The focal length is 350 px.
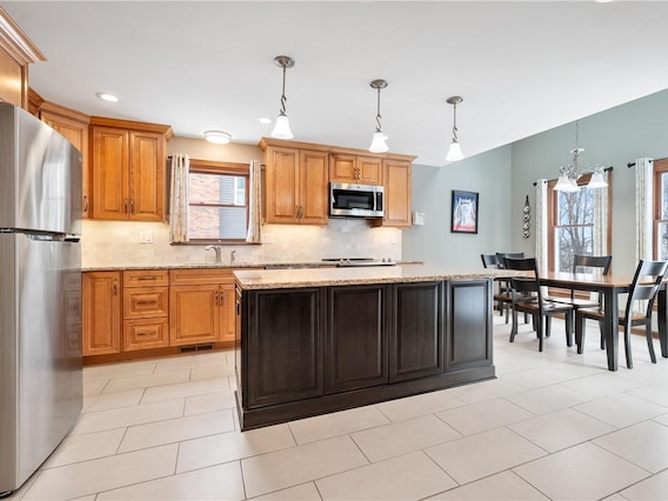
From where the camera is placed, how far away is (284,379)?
224 centimetres

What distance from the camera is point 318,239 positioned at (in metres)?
4.88

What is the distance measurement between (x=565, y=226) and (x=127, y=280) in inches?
244

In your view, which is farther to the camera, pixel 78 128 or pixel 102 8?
pixel 78 128

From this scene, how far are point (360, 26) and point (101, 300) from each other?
3281 mm

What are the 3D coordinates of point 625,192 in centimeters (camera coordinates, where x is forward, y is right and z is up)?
(449, 392, 78)

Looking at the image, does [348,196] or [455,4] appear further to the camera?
[348,196]

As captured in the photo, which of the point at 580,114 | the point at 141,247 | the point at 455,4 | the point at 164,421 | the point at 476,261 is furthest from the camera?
the point at 476,261

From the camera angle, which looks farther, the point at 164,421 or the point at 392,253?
the point at 392,253

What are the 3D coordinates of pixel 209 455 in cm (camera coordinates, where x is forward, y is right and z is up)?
(189, -66, -110)

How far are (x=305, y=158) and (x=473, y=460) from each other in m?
3.72

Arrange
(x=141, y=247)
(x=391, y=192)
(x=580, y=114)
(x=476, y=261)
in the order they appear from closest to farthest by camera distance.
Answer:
(x=580, y=114)
(x=141, y=247)
(x=391, y=192)
(x=476, y=261)

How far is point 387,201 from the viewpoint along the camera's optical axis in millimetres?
4962

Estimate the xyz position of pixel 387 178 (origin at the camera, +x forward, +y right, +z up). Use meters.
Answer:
(4.96, 0.78, 1.04)

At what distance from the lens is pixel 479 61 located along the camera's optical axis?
2433 mm

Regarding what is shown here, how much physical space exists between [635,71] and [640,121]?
2578 millimetres

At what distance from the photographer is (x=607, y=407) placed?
234cm

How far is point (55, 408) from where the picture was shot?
1936mm

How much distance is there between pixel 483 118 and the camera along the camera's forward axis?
349 centimetres

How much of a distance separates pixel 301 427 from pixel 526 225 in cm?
549

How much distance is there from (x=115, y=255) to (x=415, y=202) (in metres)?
4.21

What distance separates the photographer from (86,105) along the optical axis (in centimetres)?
335

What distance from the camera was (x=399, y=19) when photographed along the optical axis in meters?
2.01
